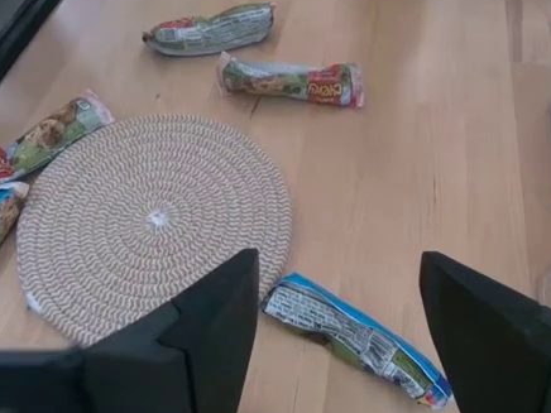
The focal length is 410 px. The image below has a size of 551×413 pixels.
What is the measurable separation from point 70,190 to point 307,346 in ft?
0.693

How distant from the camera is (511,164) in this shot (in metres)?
0.344

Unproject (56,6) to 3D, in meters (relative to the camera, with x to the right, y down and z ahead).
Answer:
(-0.226, -0.207, 0.438)

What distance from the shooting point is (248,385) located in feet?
0.860

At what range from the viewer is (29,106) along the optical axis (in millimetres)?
371

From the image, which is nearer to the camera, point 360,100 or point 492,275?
point 492,275

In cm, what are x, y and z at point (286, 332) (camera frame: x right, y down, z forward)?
(0.8, 8.5, 27.8)

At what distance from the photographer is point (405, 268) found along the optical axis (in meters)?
0.300

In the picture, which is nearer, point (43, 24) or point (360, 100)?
point (360, 100)

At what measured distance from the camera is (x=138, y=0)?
0.442 meters

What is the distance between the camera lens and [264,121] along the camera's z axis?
36.4cm

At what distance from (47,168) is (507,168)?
37.7 cm

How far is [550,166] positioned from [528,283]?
11.7 centimetres

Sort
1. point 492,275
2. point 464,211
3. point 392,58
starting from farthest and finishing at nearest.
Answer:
point 392,58 > point 464,211 > point 492,275

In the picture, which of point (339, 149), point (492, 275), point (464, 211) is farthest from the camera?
point (339, 149)

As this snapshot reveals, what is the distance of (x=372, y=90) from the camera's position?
38.4cm

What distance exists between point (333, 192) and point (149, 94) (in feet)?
0.623

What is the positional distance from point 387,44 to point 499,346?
401 millimetres

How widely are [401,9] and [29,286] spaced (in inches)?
17.09

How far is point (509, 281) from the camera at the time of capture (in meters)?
0.295

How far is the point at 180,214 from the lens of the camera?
1.024ft

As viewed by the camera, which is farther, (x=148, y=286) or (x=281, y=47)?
(x=281, y=47)

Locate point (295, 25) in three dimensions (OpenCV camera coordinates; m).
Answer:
(0.021, -0.187, 0.425)
